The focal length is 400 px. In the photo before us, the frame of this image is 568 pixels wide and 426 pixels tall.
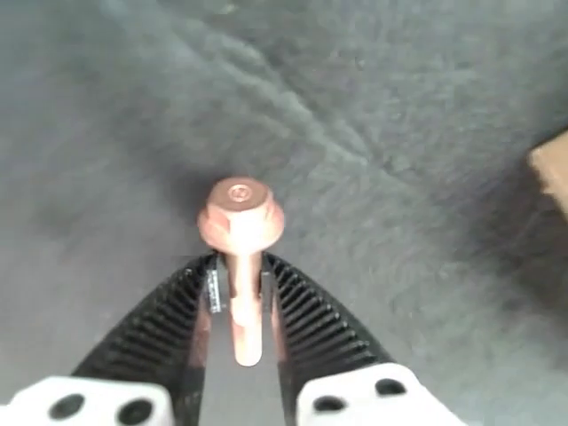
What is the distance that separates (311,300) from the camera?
106 mm

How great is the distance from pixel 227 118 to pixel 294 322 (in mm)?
56

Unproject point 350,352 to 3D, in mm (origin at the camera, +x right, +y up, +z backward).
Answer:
(16, -32, -89)

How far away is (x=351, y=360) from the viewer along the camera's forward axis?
8.7 centimetres

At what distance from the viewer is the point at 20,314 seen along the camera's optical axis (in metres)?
0.171

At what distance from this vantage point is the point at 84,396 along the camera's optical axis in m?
0.074

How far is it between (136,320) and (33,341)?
0.392ft

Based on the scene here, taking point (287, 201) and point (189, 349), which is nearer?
point (189, 349)

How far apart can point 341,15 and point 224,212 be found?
5.4cm

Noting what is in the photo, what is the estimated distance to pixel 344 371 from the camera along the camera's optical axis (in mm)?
85

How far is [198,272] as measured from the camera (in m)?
0.118

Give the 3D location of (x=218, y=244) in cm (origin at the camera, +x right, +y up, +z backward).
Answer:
(-1.5, -1.0, -10.8)

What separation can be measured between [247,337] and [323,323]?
1.81 inches

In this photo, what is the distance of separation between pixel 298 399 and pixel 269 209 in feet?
0.153

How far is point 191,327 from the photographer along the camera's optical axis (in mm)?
97

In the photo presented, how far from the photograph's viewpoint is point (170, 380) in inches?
3.22

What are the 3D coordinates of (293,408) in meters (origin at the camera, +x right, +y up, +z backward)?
(0.003, -0.040, -0.080)

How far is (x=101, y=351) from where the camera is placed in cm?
8.7

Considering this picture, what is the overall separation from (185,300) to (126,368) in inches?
0.99

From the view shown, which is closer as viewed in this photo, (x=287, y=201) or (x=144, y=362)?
(x=144, y=362)

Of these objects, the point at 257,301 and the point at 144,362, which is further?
the point at 257,301
